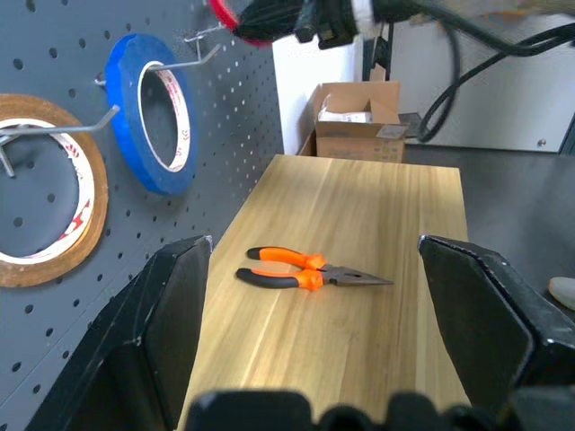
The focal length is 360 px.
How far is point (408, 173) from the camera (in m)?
0.537
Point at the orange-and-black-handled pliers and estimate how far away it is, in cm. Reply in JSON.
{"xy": [318, 273], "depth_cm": 37.1}
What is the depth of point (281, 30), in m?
0.278
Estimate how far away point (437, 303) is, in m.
0.095
